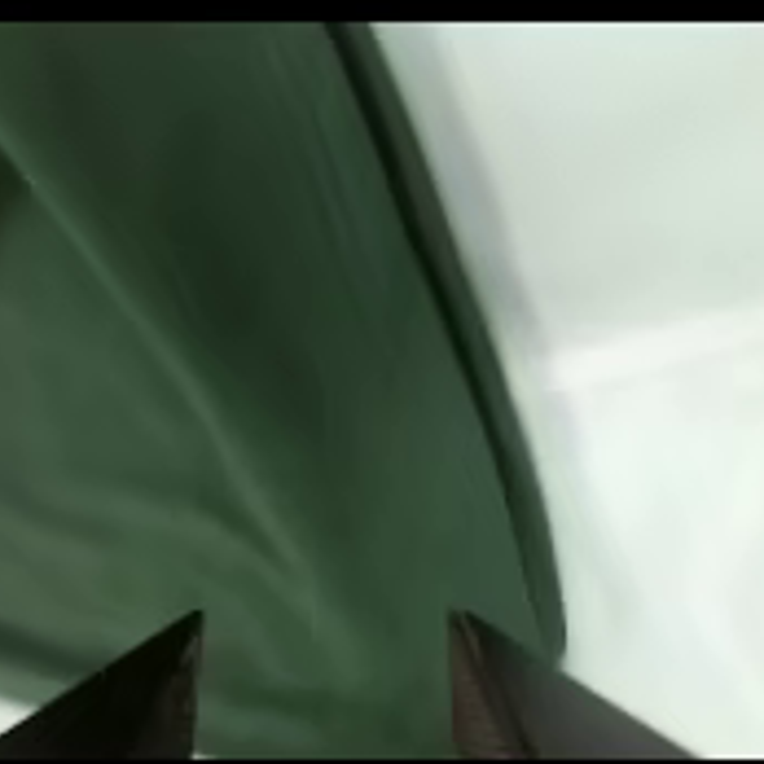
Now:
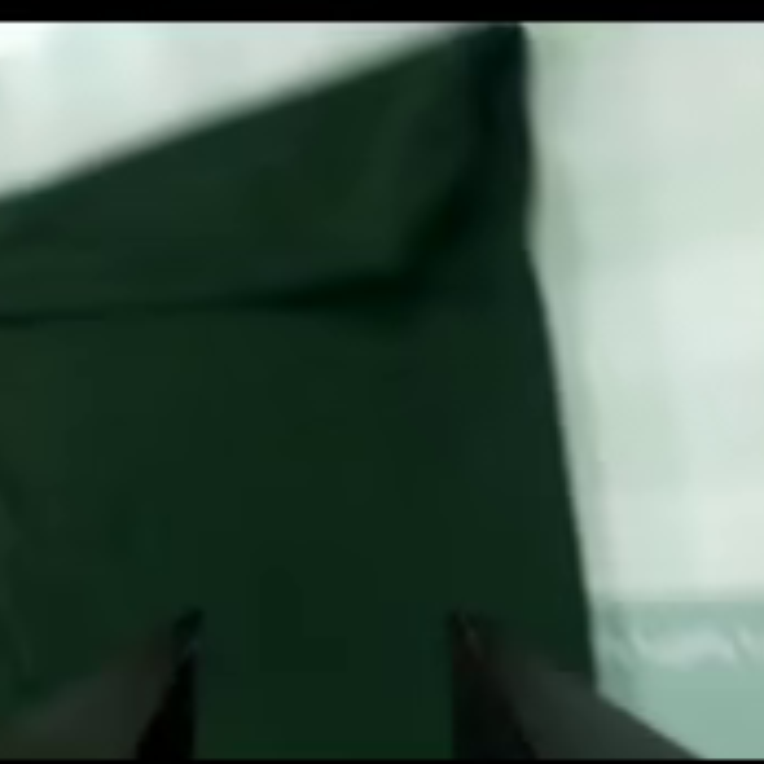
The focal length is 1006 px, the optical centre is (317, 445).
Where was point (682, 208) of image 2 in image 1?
out of view
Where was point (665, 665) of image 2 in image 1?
out of view
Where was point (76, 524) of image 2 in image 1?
out of view
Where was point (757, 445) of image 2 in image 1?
out of view
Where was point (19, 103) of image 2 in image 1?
out of view
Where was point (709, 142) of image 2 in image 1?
out of view
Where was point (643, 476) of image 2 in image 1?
out of view
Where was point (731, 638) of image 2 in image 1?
out of view
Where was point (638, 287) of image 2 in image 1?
out of view
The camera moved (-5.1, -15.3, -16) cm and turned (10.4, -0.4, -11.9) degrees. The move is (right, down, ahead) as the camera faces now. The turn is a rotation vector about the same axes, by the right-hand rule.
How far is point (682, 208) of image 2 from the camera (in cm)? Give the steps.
Same point in image 1: out of view, so can't triangulate
Depth: about 32.4 cm
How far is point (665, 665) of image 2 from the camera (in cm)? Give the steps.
Same point in image 1: out of view, so can't triangulate
Depth: about 34.6 cm
